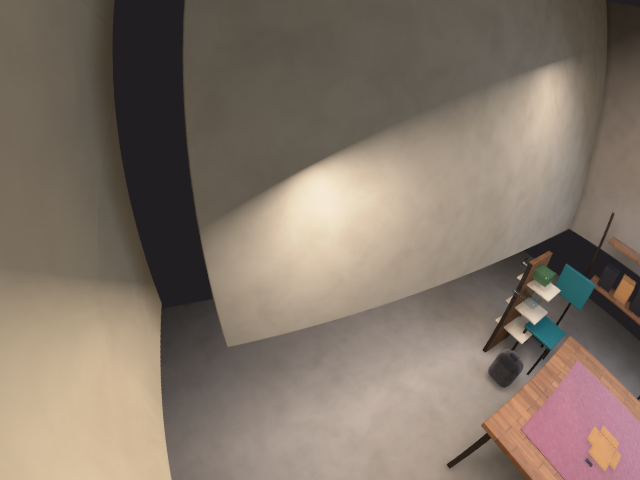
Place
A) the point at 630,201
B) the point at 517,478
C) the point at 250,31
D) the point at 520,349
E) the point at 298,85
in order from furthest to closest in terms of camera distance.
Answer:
the point at 520,349 → the point at 630,201 → the point at 517,478 → the point at 298,85 → the point at 250,31

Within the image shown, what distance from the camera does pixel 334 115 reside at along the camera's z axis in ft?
2.548

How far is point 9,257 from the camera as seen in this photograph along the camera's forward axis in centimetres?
22.9

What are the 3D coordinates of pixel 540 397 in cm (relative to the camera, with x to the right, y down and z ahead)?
(146.4, 104.6, 126.7)

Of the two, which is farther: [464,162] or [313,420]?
[313,420]

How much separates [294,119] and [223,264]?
49.6cm

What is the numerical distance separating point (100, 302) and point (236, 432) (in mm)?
1836

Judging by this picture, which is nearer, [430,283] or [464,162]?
[464,162]

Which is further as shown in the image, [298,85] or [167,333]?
[167,333]

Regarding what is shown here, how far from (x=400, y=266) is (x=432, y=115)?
65.7 cm

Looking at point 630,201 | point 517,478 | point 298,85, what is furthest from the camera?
point 630,201

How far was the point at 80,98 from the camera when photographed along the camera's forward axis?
475mm

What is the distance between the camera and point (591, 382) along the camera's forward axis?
1.236 meters

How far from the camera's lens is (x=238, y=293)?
3.108 feet

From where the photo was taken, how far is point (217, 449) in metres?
1.635

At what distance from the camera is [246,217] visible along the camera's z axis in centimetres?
82.6

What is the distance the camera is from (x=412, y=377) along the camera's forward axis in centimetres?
230.9

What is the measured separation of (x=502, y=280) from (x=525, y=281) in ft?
6.104

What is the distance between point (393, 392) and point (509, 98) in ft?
7.660

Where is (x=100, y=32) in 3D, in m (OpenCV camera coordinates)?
(-0.680, -0.643, 0.515)

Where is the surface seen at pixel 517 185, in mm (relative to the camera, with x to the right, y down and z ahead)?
(1158, -320, 1360)

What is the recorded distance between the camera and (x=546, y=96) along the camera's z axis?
1.129 m

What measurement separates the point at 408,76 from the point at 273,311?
97.5 cm
